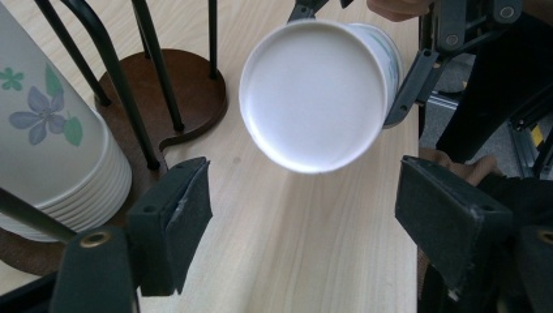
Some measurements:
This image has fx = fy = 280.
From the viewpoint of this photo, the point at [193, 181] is 0.086 metres away.
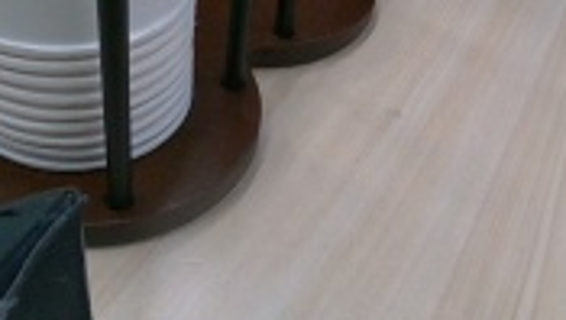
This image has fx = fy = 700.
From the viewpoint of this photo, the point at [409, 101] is 0.269 metres away.
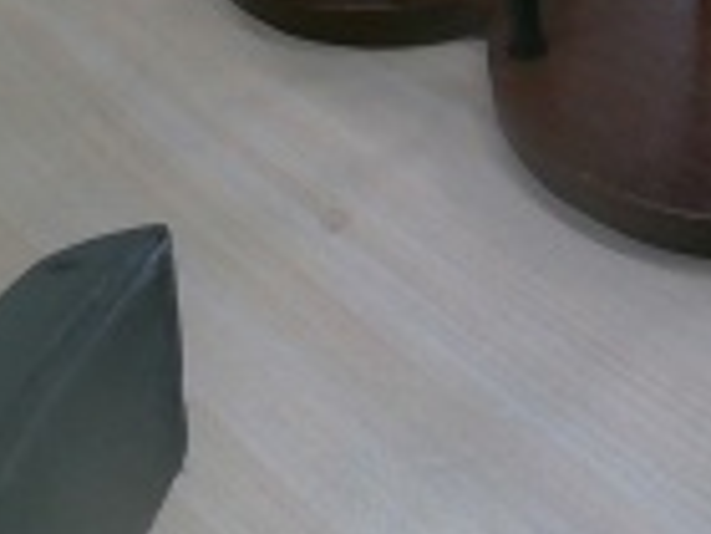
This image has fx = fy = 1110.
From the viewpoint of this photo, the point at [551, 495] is 0.165 metres away.
